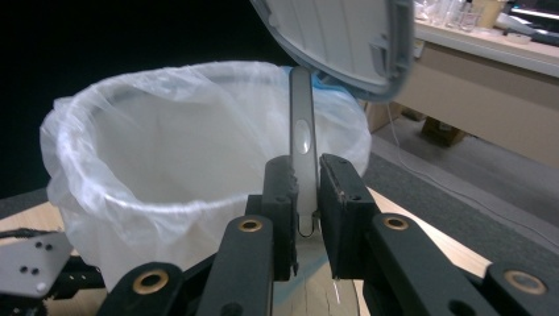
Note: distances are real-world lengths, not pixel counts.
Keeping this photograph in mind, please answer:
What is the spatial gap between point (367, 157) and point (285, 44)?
0.157 m

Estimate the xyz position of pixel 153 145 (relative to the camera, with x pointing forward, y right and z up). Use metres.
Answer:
(0.288, -0.126, 0.012)

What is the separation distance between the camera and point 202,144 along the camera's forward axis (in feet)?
1.057

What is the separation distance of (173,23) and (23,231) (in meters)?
0.777

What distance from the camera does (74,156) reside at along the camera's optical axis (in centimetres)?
15.9

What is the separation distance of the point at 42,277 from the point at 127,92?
16.5 centimetres

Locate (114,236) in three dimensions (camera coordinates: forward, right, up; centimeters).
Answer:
(14.9, -8.6, -4.1)

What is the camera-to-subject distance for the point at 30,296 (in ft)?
0.730

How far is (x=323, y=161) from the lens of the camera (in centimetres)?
10.3

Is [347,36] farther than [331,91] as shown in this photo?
No

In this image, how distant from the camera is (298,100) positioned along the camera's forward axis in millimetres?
130

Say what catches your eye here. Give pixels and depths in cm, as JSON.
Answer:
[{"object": "strip", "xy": [302, 141], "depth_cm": 11.3}, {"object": "raised lid", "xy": [343, 40], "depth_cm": 21.5}]

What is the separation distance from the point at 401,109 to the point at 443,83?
65.1cm

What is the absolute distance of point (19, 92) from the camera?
748 mm

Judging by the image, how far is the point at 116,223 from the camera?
142mm

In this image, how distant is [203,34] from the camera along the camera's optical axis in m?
0.920

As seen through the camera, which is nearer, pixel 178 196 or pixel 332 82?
pixel 332 82

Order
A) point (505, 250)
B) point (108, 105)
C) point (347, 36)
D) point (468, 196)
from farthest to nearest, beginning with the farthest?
point (468, 196) → point (505, 250) → point (108, 105) → point (347, 36)
